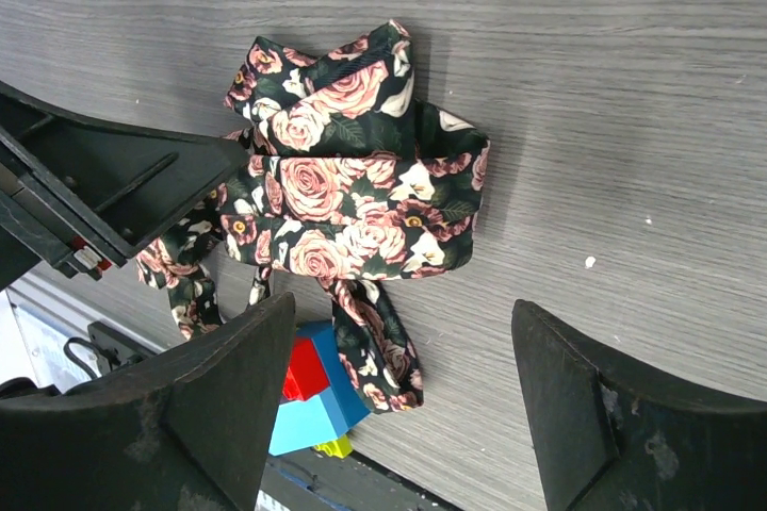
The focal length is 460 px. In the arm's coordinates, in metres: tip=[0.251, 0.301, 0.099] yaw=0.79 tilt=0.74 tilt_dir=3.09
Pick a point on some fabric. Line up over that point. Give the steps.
Fabric: pixel (345, 210)
Where the gripper would land: (497, 239)
Offset right in the picture ≈ -0.055 m
Offset up in the picture ≈ 0.016 m
Picture right, in the arm's axes = (cos(yaw), sin(yaw)) = (cos(0.79), sin(0.79)) = (0.704, 0.710)
Picture up, in the arm's axes = (-sin(yaw), cos(yaw)) = (-0.710, 0.704)
Move = offset right × picture right + offset up × picture up = -0.055 × (0.704, 0.710) + 0.016 × (-0.710, 0.704) = (-0.050, -0.028) m
Target = tip + move = (0.251, 0.301) + (-0.050, -0.028) = (0.201, 0.273) m
Distance to move = √((-0.050)² + (-0.028)²) = 0.057 m
Lined up before the move (within 0.02 m)? 0.057 ≥ 0.02, so no
